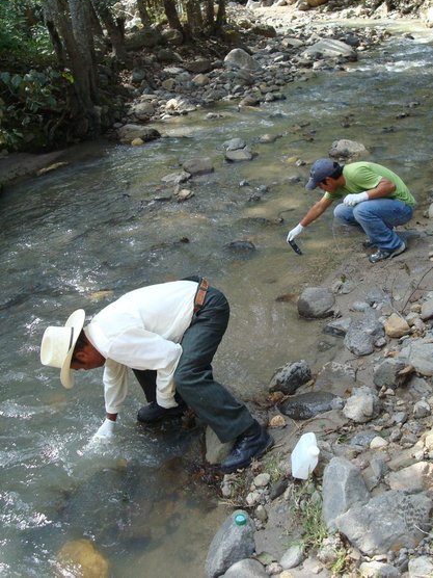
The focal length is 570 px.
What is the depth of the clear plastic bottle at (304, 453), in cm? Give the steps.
Opposite edges: (308, 432), (301, 480)
Real size ≈ 23.6 cm
Size in the image = sqrt((308 - 301)^2 + (480 - 432)^2) = 49 px
Distance from the camera = focal length * real size / size in the image = 570 * 23.6 / 49 = 274.5 cm
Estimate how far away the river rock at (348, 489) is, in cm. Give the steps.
Opposite edges: (336, 456), (334, 530)
Real size ≈ 32.2 cm
Size in the image = sqrt((336 - 334)^2 + (530 - 456)^2) = 74 px
Distance from the camera = focal length * real size / size in the image = 570 * 32.2 / 74 = 248.0 cm
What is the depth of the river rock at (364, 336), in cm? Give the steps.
Opposite edges: (363, 312), (363, 356)
Real size ≈ 29.7 cm
Size in the image = 356 - 312 = 44 px
Distance from the camera = focal length * real size / size in the image = 570 * 29.7 / 44 = 384.8 cm
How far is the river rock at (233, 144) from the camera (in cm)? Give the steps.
Opposite edges: (223, 146), (245, 142)
Real size ≈ 33.3 cm
Size in the image = sqrt((245 - 223)^2 + (146 - 142)^2) = 22 px
Distance from the camera = focal length * real size / size in the image = 570 * 33.3 / 22 = 862.8 cm
